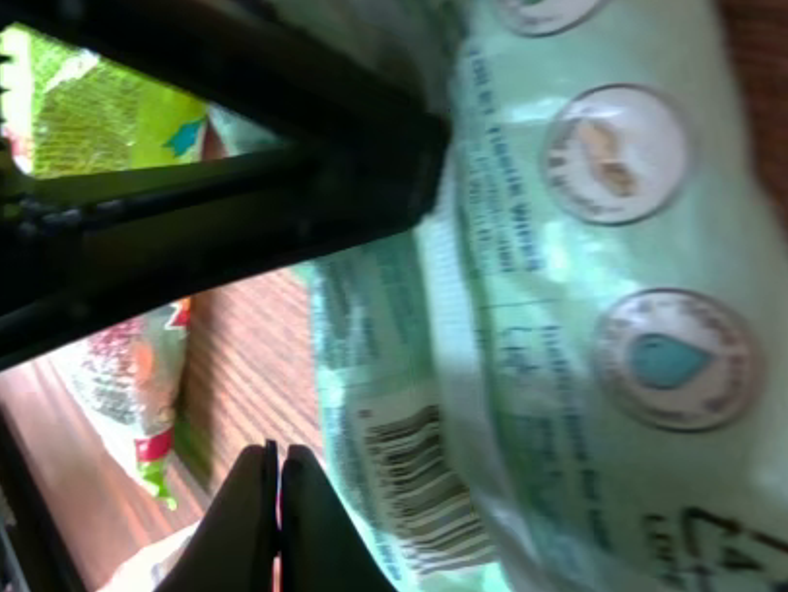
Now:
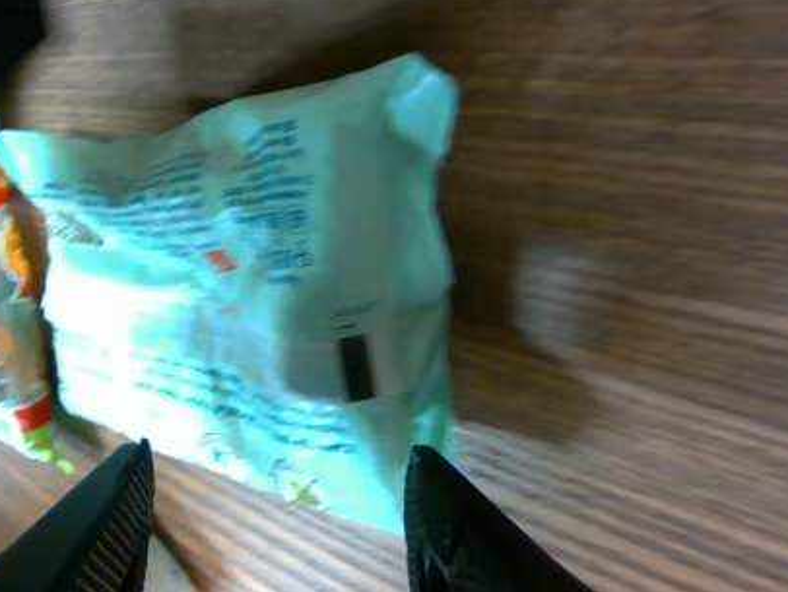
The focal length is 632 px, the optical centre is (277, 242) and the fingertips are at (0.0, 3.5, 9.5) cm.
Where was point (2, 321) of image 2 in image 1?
[147, 345]
